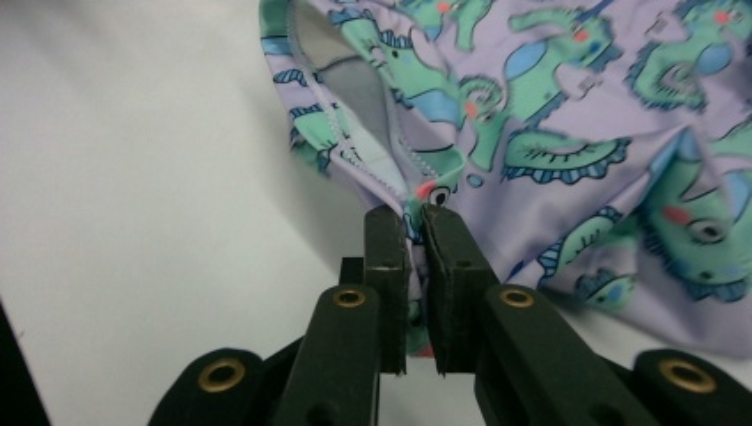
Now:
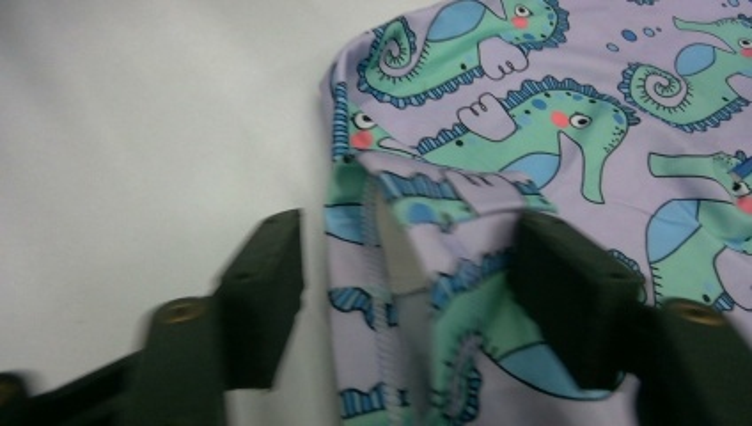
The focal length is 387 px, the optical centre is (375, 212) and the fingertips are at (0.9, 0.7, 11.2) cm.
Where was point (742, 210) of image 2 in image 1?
[576, 39]
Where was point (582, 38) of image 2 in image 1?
out of view
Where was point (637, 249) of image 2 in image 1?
[498, 75]
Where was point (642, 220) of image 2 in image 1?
[503, 58]
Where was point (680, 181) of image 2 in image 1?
[532, 31]
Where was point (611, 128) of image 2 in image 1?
[479, 7]
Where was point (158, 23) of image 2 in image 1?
out of view
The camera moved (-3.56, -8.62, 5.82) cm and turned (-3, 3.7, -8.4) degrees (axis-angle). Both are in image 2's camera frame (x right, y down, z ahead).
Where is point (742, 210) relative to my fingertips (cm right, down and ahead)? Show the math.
Match in image 1: (576, 39)
Lens distortion: small
Corrected for the turn = (576, 39) rotated by (3, -3.7, 8.4) degrees = (573, 50)
Shift in x = 573 - 742 = -169 px
Pixels from centre = 573 - 375 = 198 px
Depth = (focal length × move right - pixels from centre × move ahead) / shift = (387 × (-3.56) - 198 × 5.82) / (-169) = (-1377.72 - 1152.36) / (-169) = -2530.08 / (-169) = 15.0 cm
Right of the camera ≈ 14.4 cm
Down from the camera ≈ -0.1 cm
Offset = (right, down, depth) - fingertips = (14.4, -0.1, 15.0) - (0.9, 0.7, 11.2) = (13.5, -0.8, 3.8) cm
Between the fingers? no
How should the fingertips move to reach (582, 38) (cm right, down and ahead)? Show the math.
Match in image 1: out of view, so can't triangulate
Depth ≈ 18.9 cm
Right of the camera = (x - centre x) × depth / focal length = (582 - 375) × 18.9 / 387 = 10.1 cm
Down from the camera = (y - centre y) × depth / focal length = (38 - 212) × 18.9 / 387 = -8.5 cm
Offset = (right, down, depth) - fingertips = (10.1, -8.5, 18.9) - (0.9, 0.7, 11.2) = (9.2, -9.2, 7.7) cm
Between the fingers? no
